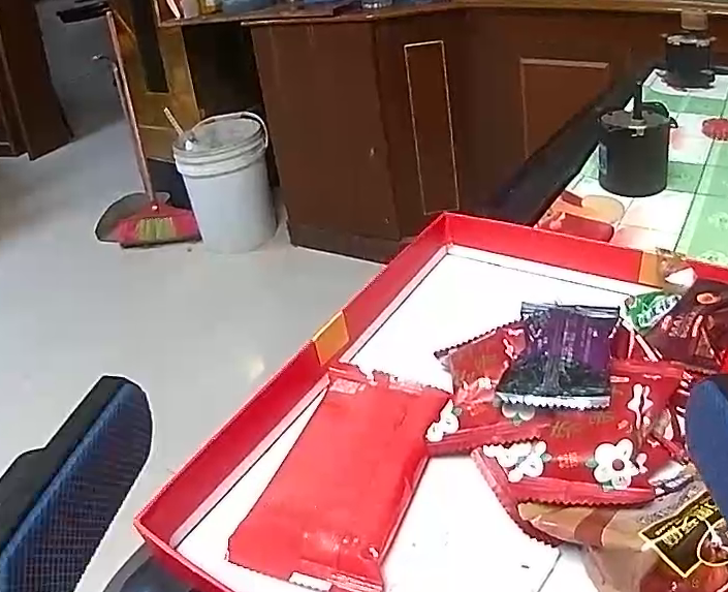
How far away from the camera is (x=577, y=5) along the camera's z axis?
1294mm

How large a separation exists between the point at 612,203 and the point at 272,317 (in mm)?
1352

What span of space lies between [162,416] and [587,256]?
4.251 ft

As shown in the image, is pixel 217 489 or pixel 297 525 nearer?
pixel 297 525

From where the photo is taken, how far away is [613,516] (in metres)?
0.20

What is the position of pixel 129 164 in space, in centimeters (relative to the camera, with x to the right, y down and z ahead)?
(-115.5, -60.6, 292.4)

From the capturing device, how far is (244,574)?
0.747 feet

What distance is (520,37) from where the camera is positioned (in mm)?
1429

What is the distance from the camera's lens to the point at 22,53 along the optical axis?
3.13 m

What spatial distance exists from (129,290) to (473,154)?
114.9 cm

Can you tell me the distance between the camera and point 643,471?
202 mm

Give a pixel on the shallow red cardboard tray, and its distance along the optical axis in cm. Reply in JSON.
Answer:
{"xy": [283, 406], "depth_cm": 28.9}

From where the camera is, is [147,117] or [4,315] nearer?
[4,315]

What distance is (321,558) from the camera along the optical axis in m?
0.22

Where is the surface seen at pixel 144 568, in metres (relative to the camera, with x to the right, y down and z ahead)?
(-0.091, 0.115, 0.236)

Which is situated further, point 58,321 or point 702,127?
point 58,321

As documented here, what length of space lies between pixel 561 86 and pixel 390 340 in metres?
1.31

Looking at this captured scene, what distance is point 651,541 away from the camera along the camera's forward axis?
17.6cm
